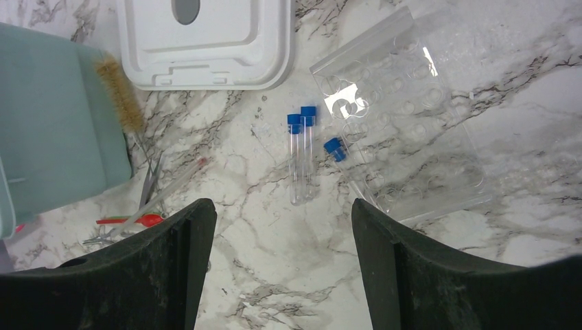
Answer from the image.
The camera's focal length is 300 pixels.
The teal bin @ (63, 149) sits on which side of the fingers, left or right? Left
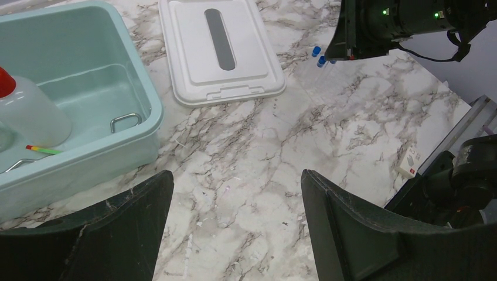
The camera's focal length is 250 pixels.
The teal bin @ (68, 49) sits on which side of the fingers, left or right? Left
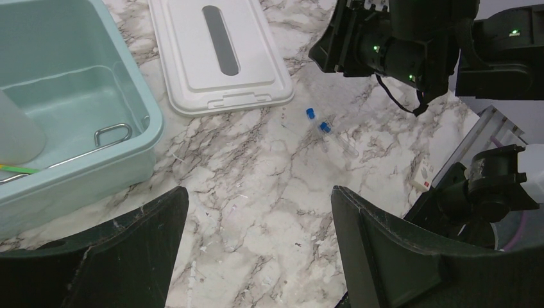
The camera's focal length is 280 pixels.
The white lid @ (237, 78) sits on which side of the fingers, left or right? Left
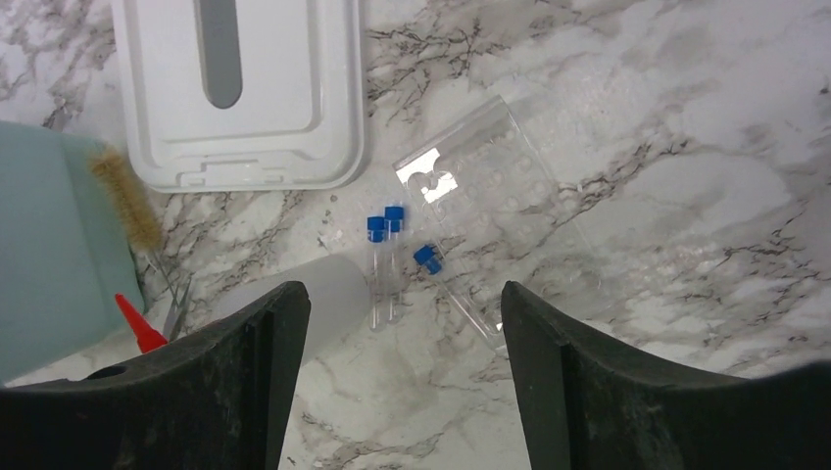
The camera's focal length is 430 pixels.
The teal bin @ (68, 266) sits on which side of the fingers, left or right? Left
